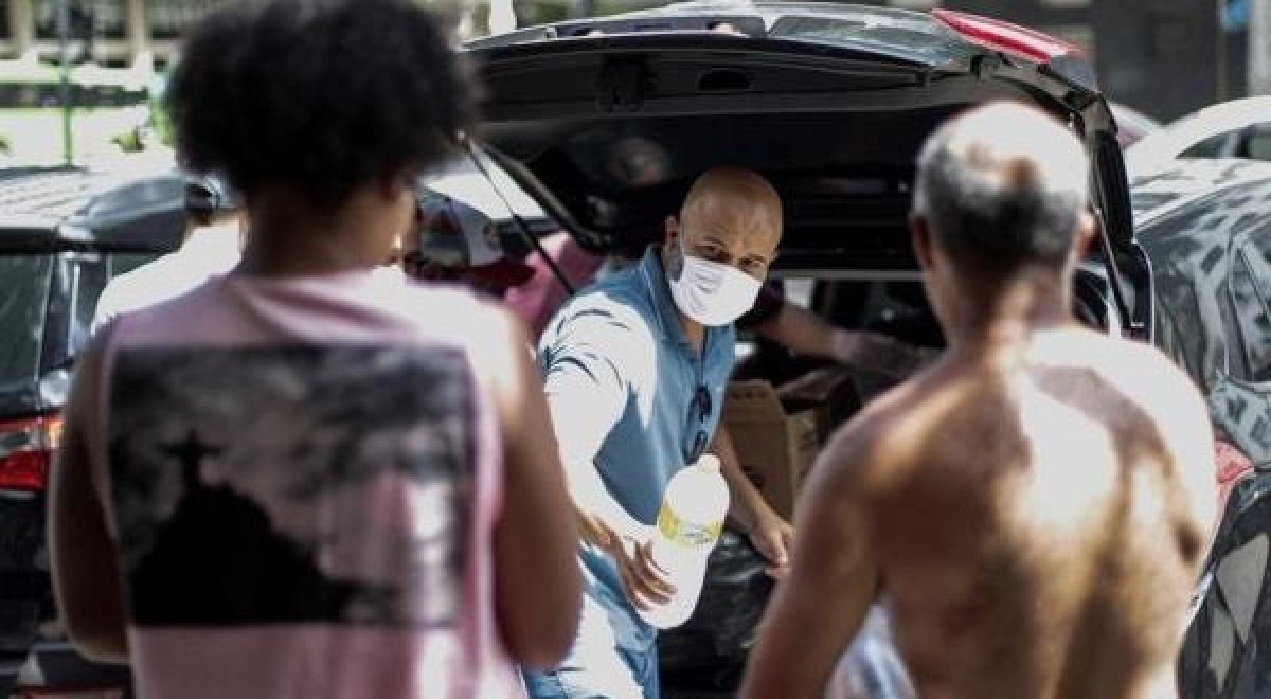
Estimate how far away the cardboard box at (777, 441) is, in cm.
544.9
